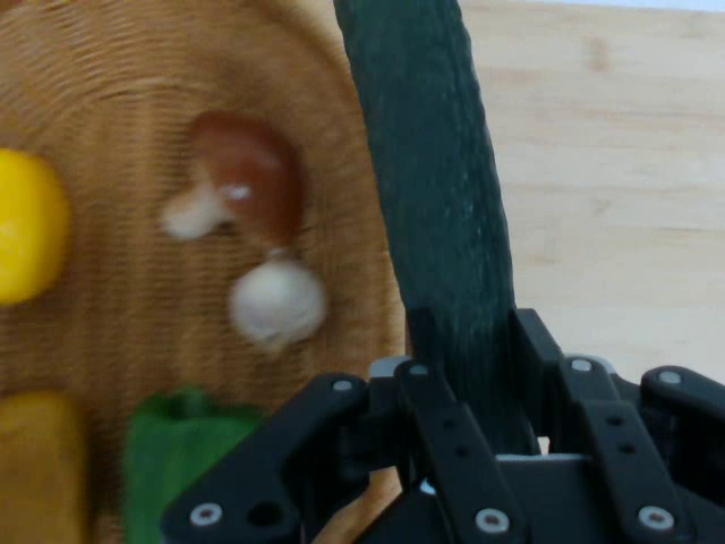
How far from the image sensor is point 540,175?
41.1cm

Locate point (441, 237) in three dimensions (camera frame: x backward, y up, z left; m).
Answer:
(-0.184, 0.009, -0.021)

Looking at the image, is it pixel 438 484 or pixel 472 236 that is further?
pixel 472 236

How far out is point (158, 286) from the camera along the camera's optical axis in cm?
37.9

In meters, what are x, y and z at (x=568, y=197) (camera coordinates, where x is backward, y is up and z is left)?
(-0.410, 0.044, -0.122)

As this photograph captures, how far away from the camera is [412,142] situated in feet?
0.598

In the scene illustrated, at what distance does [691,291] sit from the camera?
40.3cm

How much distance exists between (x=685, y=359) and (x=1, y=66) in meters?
0.405

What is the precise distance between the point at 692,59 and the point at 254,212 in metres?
0.289

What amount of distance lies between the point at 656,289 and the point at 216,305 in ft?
0.830

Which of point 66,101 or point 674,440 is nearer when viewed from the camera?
point 674,440

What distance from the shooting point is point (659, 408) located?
145mm

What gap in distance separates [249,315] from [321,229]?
0.071m

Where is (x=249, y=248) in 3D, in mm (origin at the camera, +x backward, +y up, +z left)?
(-379, 12, 63)

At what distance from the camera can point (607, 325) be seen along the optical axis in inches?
15.67

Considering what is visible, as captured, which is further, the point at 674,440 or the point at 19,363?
the point at 19,363

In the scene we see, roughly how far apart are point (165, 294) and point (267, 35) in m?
0.150

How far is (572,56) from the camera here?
42.3 cm

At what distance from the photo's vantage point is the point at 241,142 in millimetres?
340

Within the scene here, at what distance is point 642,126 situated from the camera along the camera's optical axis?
1.376 feet

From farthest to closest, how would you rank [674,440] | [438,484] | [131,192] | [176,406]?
[131,192] > [176,406] > [674,440] > [438,484]

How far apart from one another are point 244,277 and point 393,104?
0.191 metres

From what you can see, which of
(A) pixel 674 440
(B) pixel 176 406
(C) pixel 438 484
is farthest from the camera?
(B) pixel 176 406
